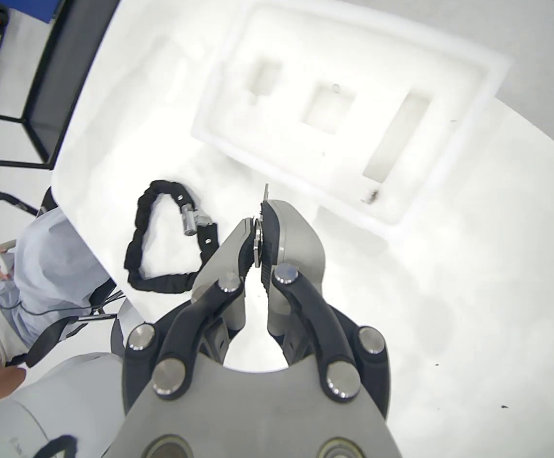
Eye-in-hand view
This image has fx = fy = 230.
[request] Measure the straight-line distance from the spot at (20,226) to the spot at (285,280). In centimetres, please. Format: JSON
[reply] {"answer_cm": 266.1}
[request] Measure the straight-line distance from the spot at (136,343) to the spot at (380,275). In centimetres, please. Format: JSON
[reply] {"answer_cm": 28.3}
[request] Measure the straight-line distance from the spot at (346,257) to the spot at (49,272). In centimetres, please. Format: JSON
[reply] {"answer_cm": 71.7}
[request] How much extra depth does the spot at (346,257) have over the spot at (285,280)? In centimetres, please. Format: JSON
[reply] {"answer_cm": 22.0}
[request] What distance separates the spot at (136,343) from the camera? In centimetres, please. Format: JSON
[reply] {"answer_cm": 7.1}
